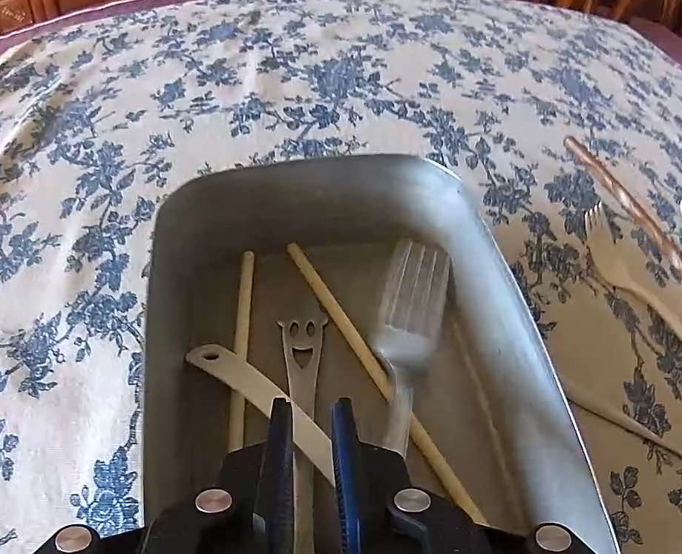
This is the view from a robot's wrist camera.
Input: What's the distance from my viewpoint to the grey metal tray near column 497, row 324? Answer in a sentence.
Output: From where the picture was taken, the grey metal tray near column 497, row 324 is about 161 millimeters away.
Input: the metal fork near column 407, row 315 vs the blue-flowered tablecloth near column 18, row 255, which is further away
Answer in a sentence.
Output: When the metal fork near column 407, row 315 and the blue-flowered tablecloth near column 18, row 255 are compared by camera distance, the farther is the blue-flowered tablecloth.
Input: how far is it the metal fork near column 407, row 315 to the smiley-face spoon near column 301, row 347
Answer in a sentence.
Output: From the metal fork near column 407, row 315 to the smiley-face spoon near column 301, row 347 it is 45 millimeters.
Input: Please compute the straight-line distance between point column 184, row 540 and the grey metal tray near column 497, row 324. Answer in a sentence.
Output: Measured point to point, point column 184, row 540 and the grey metal tray near column 497, row 324 are 131 millimeters apart.
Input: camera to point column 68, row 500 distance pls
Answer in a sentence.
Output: The range from the camera to point column 68, row 500 is 140 millimeters.
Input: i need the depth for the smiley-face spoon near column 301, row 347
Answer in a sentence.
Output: Seen from the camera, the smiley-face spoon near column 301, row 347 lies at a depth of 186 millimeters.
